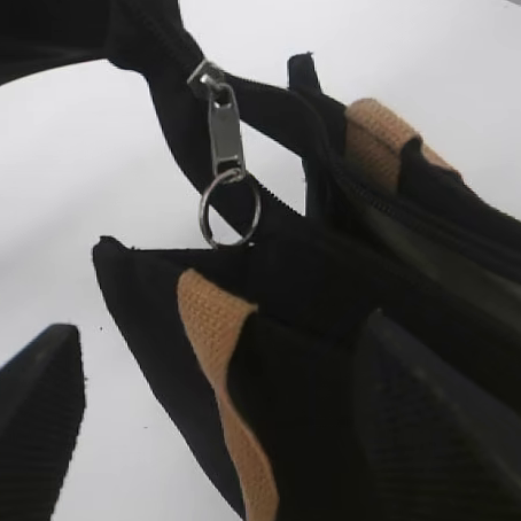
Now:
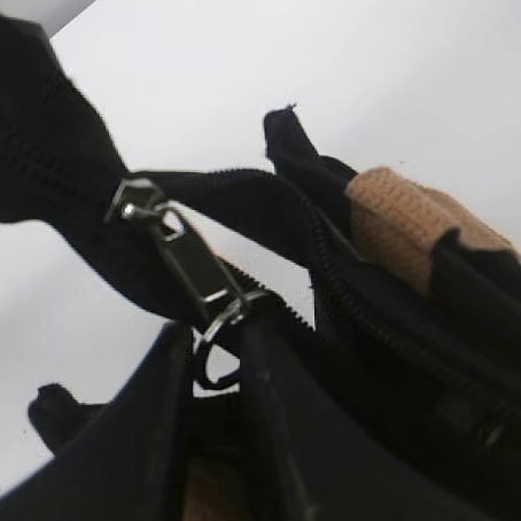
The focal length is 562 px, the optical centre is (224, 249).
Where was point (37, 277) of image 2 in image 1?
[53, 217]
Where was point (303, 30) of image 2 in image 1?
[313, 27]
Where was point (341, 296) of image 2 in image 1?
[337, 175]
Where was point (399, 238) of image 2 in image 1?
[381, 145]
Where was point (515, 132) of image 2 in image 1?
[484, 128]
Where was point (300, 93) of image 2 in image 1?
hidden
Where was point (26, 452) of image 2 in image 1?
hidden
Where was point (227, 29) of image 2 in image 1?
[245, 19]
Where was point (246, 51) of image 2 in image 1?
[260, 39]
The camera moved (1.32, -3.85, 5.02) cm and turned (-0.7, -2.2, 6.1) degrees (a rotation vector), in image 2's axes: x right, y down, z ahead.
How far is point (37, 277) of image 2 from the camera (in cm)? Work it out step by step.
In image 1: (53, 217)
Lens distortion: small
With the camera's turn undone = (53, 217) rotated by (0.7, 2.2, -6.1) degrees = (73, 228)
Shift in y = 228 - 277 = -49 px
Pixels from centre = 228 - 249 = -21 px
Depth = (focal length · move down - pixels from centre · move ahead) / shift = (562 · (-3.85) - (-21) · 5.02) / (-49) = (-2163.7 - (-105.42)) / (-49) = -2058.28 / (-49) = 42.0 cm
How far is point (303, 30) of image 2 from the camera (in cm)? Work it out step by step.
In image 1: (313, 27)
Lens distortion: small
With the camera's turn undone = (313, 27) rotated by (0.7, 2.2, -6.1) degrees = (311, 8)
Shift in y = 8 - 30 = -22 px
Pixels from centre = 8 - 249 = -241 px
Depth = (focal length · move down - pixels from centre · move ahead) / shift = (562 · (-3.85) - (-241) · 5.02) / (-22) = (-2163.7 - (-1209.82)) / (-22) = -953.88 / (-22) = 43.4 cm
